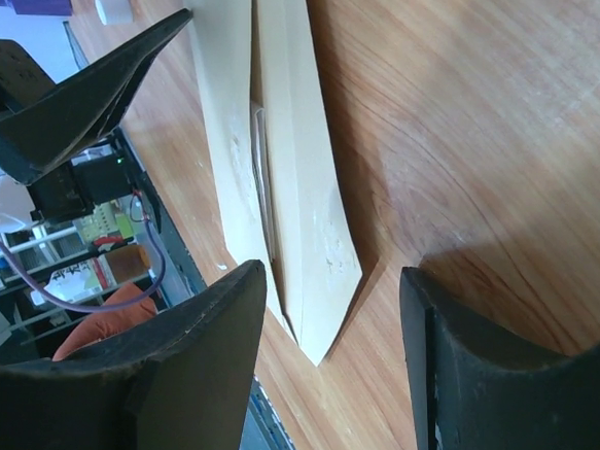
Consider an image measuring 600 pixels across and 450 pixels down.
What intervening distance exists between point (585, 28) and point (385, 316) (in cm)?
12.6

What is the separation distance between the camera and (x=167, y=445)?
7.2 centimetres

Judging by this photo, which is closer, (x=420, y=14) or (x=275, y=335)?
(x=420, y=14)

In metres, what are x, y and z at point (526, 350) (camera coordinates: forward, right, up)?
(0.071, 0.038, -0.021)

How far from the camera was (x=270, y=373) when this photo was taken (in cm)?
40.1

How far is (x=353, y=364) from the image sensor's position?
223 millimetres

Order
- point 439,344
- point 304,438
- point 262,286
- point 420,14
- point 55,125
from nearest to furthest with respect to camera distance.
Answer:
point 439,344, point 420,14, point 262,286, point 55,125, point 304,438

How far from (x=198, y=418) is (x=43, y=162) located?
128 mm

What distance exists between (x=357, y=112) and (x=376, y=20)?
3.1cm

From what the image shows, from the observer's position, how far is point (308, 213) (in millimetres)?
197

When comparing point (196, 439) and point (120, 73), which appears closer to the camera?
point (196, 439)

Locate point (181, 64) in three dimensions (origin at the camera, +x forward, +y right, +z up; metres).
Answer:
(0.289, -0.074, 0.102)

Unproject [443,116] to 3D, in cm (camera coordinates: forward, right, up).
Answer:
(11.0, 3.7, 2.8)

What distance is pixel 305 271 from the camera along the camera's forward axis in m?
0.23

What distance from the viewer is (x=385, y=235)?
0.502ft

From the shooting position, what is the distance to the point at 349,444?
0.914ft

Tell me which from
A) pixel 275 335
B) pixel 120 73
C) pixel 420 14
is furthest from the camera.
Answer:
pixel 275 335

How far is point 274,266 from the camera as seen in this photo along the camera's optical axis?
0.892 ft

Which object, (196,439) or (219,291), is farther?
(219,291)

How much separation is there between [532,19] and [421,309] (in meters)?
0.07

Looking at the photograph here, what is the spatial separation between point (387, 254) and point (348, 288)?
36 millimetres

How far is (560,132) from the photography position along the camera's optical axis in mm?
83

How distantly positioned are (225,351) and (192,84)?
222 millimetres
